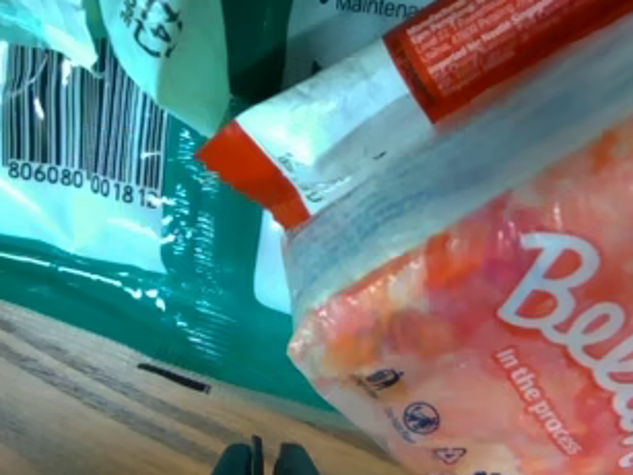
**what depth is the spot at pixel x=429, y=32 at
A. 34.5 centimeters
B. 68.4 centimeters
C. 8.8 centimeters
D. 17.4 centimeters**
C

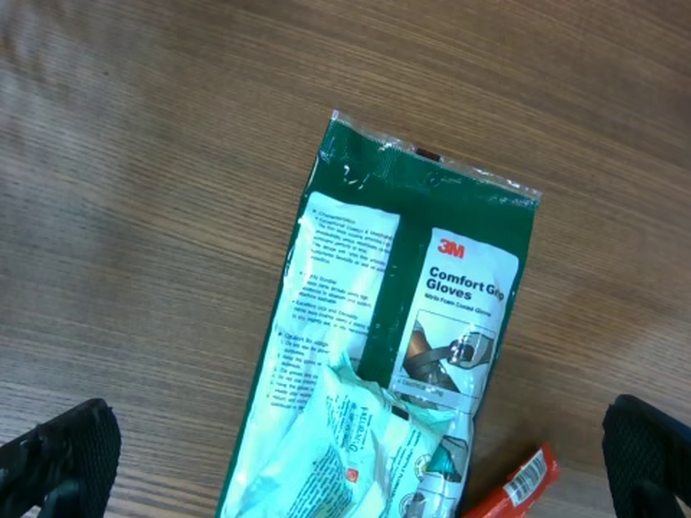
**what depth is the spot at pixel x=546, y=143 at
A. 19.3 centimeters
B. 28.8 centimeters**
B

